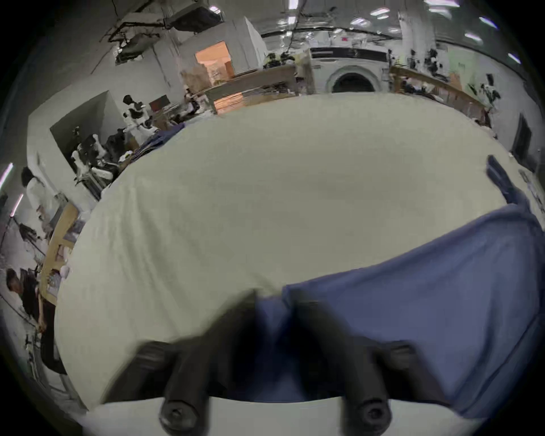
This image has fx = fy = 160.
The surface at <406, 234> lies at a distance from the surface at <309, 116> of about 34.5 centimeters.
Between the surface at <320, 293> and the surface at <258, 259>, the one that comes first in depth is the surface at <320, 293>.
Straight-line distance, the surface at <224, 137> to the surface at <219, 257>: 32.0 centimeters.
